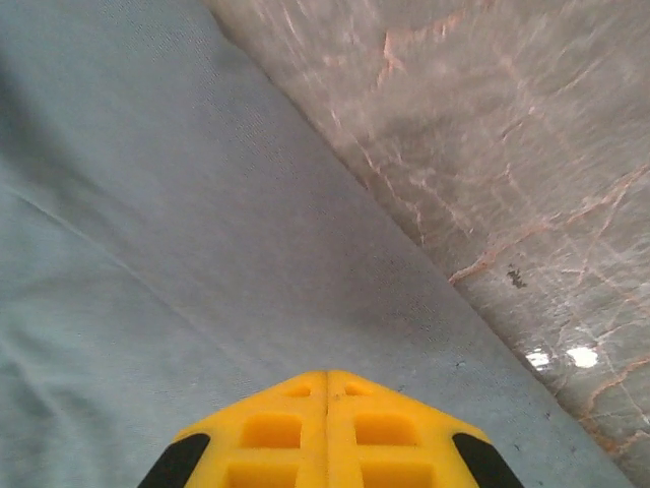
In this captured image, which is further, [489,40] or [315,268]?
[315,268]

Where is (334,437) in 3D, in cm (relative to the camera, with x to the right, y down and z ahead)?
(0.1, 3.2, 6.3)

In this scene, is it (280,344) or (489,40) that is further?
(280,344)

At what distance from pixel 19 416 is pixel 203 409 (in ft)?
0.24

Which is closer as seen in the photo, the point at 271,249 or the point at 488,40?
the point at 488,40

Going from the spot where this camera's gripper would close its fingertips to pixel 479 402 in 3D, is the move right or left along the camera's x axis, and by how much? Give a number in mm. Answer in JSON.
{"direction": "right", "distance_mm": 45}

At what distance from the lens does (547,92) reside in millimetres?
107

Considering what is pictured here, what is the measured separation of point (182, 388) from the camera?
140 millimetres

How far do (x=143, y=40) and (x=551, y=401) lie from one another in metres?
0.17

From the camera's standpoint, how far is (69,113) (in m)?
0.14

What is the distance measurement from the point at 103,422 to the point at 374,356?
0.349 ft

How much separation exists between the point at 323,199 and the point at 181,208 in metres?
0.05

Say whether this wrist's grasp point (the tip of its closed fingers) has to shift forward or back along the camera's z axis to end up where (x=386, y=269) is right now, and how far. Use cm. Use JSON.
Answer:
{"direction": "forward", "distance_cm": 3.0}

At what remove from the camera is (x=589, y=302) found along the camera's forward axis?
0.382 feet

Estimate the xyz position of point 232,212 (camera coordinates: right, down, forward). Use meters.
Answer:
(-0.032, -0.009, 0.131)

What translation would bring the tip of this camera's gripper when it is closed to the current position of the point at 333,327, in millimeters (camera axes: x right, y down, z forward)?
(1, -7, 35)

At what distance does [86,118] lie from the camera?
134 mm

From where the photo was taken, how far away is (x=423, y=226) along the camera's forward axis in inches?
4.76

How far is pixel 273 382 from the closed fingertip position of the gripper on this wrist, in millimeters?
46

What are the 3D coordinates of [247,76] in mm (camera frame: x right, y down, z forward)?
(-25, -50, 121)

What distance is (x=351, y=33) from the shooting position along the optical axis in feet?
0.37

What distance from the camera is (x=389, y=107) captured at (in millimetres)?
116

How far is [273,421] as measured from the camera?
7.2 cm

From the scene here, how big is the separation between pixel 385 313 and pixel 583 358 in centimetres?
6.2

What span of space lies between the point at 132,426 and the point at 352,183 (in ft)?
0.40
